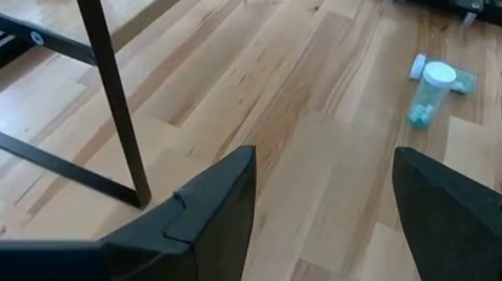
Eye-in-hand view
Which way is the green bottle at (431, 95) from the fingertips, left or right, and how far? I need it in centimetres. 10.7 cm to the right
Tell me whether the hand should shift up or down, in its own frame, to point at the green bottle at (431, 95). Down
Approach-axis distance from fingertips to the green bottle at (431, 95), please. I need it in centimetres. About 22.9 cm
